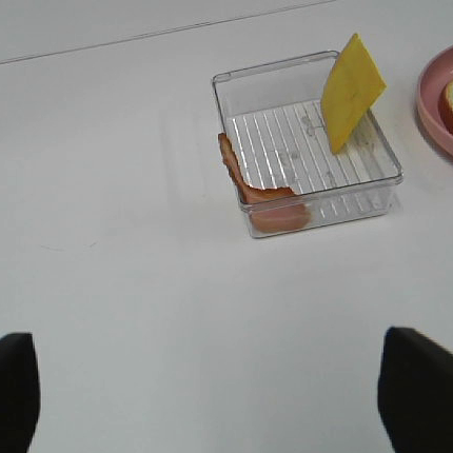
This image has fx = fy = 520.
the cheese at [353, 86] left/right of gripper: right
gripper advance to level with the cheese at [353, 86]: 39.5 cm
